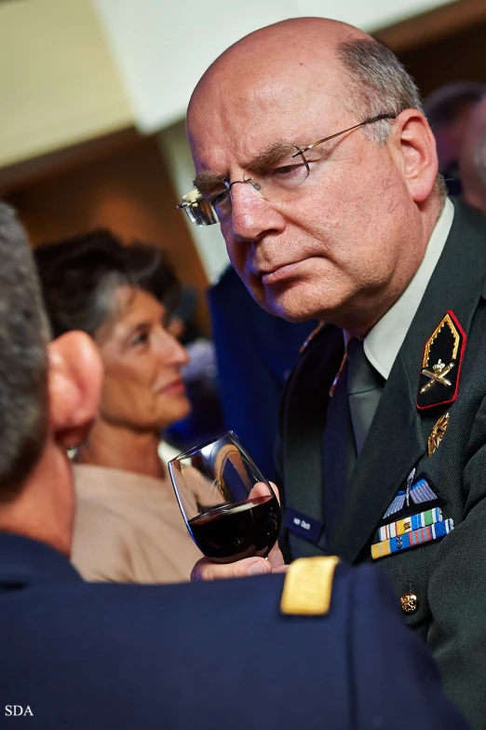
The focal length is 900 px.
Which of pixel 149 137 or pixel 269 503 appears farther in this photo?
pixel 149 137

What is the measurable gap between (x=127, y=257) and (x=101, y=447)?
2.32ft

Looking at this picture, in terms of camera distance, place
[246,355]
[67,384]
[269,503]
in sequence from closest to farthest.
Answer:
[67,384] < [269,503] < [246,355]

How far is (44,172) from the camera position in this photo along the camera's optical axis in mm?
6699

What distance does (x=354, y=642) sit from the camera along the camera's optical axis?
758 millimetres

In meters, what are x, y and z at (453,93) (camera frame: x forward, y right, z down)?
(4.23, 0.99, -1.28)

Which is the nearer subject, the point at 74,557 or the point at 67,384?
the point at 67,384

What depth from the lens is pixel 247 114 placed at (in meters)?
1.71

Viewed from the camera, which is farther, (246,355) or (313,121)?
(246,355)

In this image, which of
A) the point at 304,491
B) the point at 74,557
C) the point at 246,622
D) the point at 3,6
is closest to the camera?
the point at 246,622

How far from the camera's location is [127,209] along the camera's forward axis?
349 inches

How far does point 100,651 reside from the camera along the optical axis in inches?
32.1

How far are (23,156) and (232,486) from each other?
205 inches

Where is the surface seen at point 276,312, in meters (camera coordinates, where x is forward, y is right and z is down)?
(1.75, 0.07, -0.10)

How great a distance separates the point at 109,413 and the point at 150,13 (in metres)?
3.25

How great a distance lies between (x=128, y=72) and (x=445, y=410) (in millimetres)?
4813

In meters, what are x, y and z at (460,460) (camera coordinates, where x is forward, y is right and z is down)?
(1.39, 0.34, 0.15)

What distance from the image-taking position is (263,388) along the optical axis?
9.68 feet

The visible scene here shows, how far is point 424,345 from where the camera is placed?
5.34 feet

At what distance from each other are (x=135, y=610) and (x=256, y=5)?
4.82 m

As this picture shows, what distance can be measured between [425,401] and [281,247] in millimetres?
399

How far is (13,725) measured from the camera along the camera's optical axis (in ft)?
2.81

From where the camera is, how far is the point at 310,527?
184 cm
